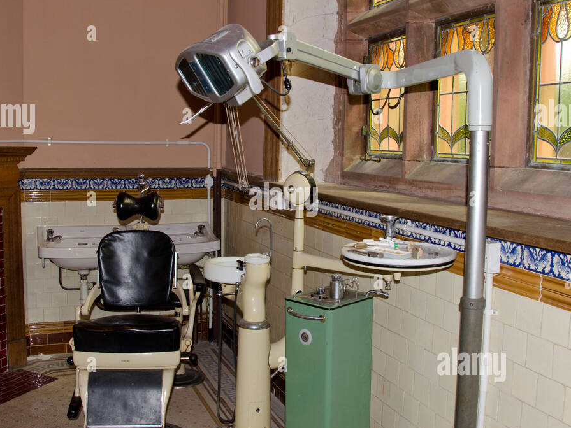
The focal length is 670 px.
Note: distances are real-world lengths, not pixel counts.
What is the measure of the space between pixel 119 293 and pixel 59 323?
120 centimetres

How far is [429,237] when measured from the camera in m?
2.60

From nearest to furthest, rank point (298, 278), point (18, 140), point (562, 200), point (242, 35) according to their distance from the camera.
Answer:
point (242, 35)
point (562, 200)
point (298, 278)
point (18, 140)

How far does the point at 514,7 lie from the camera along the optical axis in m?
2.63

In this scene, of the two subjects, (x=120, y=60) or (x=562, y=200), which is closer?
(x=562, y=200)

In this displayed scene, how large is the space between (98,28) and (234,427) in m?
3.11

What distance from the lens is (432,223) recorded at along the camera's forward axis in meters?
2.55

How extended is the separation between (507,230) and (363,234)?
1.02 meters

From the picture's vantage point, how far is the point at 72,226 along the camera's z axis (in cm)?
488

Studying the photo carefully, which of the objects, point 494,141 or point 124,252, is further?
point 124,252

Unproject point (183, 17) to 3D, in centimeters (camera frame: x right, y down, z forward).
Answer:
(-77, -148, 507)

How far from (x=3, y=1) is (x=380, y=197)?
118 inches

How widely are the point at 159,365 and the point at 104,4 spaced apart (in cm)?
277

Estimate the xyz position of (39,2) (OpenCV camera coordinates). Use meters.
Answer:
(-1.71, -1.48, 4.69)

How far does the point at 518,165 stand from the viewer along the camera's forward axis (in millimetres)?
2649

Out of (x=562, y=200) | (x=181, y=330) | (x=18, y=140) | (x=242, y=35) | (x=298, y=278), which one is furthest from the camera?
(x=18, y=140)

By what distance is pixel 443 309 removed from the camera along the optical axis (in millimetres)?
2549

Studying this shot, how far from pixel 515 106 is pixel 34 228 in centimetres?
352

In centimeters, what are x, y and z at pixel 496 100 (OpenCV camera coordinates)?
(84, -45, 268)

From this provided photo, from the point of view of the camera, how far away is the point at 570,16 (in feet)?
8.13

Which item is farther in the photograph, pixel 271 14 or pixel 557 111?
pixel 271 14

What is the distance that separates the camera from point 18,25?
4.62 meters

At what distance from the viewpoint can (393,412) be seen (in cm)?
288
